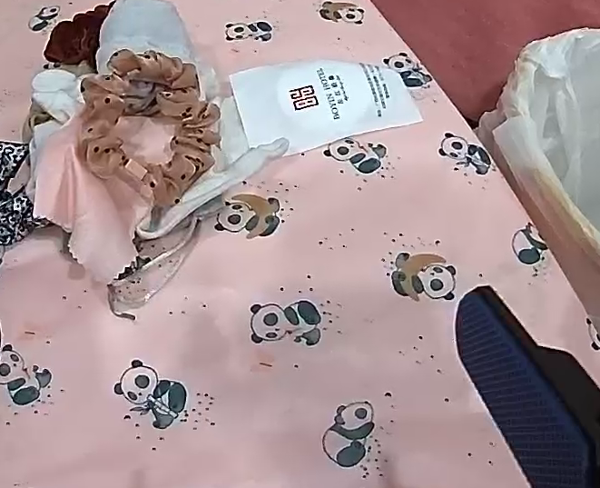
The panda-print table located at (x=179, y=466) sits 0.23 m from the camera.
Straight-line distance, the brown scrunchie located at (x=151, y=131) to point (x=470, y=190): 0.18 m.
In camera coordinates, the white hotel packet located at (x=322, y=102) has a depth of 0.33 m.
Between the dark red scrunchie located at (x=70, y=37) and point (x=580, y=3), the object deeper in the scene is point (x=580, y=3).
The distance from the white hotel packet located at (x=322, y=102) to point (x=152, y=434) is 0.21 m.
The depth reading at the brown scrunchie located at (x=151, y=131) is 0.27 m.
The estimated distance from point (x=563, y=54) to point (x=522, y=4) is 0.12 m.
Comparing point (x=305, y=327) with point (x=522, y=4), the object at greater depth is point (x=522, y=4).
